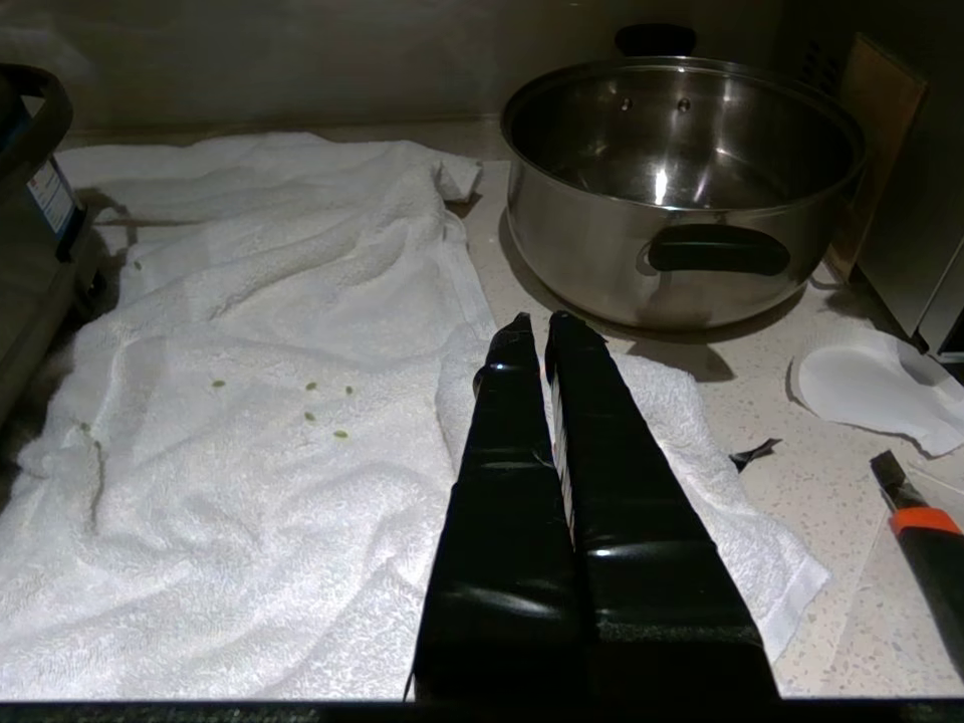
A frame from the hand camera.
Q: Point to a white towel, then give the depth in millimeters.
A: (257, 301), 460 millimeters
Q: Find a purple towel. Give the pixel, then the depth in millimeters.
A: Not in the image
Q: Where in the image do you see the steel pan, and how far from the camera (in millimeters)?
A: (619, 250), 392 millimeters
